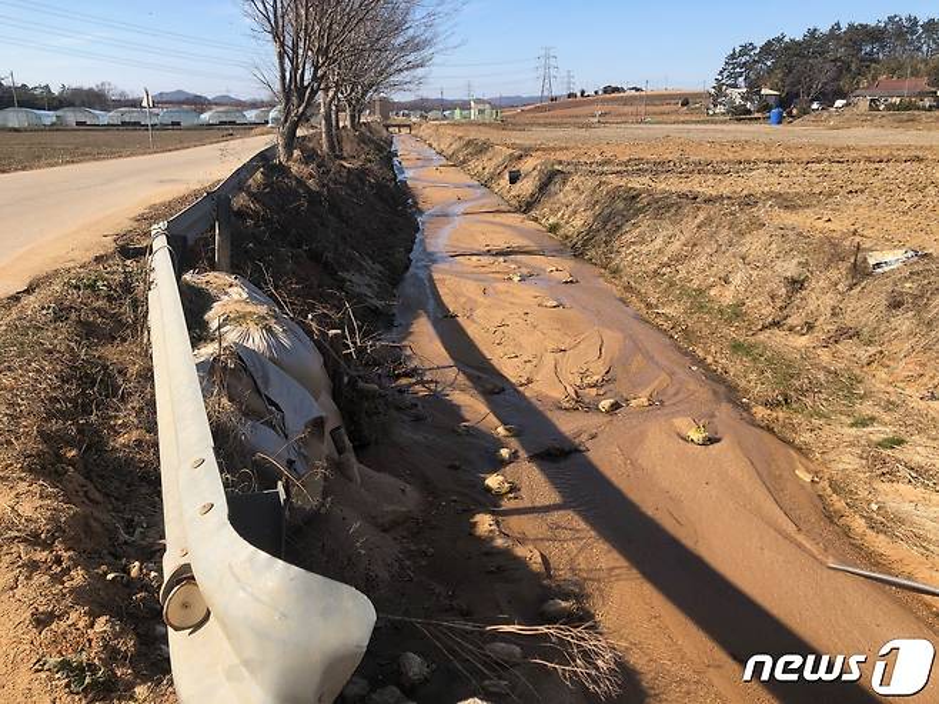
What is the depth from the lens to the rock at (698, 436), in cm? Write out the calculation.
Opposite edges: (684, 436), (715, 436)
Real span parallel to the image plane ≈ 34.9 cm
Span in the image = 715 - 684 = 31 px
Focal length ≈ 730 px
Depth = focal length · real span / span in the image = 730 · 34.9 / 31 = 821.8 cm
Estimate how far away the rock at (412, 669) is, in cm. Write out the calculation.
Opposite edges: (409, 651), (409, 686)
Real span parallel to the image plane ≈ 19.0 cm
Span in the image = 686 - 651 = 35 px
Depth = focal length · real span / span in the image = 730 · 19.0 / 35 = 396.3 cm
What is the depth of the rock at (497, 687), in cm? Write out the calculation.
Opposite edges: (482, 683), (511, 688)
Real span parallel to the image plane ≈ 16.2 cm
Span in the image = √((511 - 482)² + (688 - 683)²) = 29 px
Depth = focal length · real span / span in the image = 730 · 16.2 / 29 = 407.8 cm
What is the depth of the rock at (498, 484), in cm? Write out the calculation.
Opposite edges: (483, 484), (513, 484)
Real span parallel to the image plane ≈ 28.6 cm
Span in the image = 513 - 483 = 30 px
Depth = focal length · real span / span in the image = 730 · 28.6 / 30 = 695.9 cm
